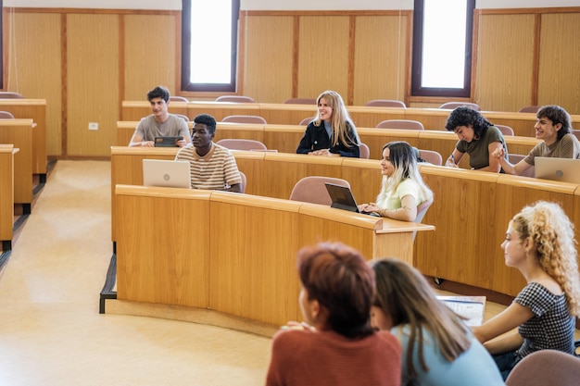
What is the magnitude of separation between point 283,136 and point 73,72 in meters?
4.73

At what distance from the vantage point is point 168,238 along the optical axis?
4996 mm

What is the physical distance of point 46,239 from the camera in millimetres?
6684

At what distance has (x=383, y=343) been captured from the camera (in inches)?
75.2

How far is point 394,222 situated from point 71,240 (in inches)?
134

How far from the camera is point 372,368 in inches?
74.2

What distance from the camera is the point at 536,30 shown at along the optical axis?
10391mm

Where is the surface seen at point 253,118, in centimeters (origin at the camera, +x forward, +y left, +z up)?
(822, 37, 75)

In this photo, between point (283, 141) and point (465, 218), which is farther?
point (283, 141)

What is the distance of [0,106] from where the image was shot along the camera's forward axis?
857cm

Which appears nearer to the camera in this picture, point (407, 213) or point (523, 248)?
point (523, 248)

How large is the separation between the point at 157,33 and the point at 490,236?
718 cm

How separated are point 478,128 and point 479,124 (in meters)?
0.03

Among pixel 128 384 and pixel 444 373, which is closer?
pixel 444 373

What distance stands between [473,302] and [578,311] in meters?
0.36

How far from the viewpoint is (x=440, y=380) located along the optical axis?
2.07 m

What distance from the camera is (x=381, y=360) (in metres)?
1.90

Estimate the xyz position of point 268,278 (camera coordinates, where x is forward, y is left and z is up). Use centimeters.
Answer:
(464, 12, -49)

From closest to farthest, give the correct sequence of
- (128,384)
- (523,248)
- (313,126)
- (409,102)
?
(523,248) < (128,384) < (313,126) < (409,102)

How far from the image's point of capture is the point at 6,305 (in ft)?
17.4

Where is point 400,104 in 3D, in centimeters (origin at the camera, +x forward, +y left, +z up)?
(976, -133, 107)

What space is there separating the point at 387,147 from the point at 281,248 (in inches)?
34.7

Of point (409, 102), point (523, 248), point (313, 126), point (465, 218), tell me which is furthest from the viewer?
point (409, 102)
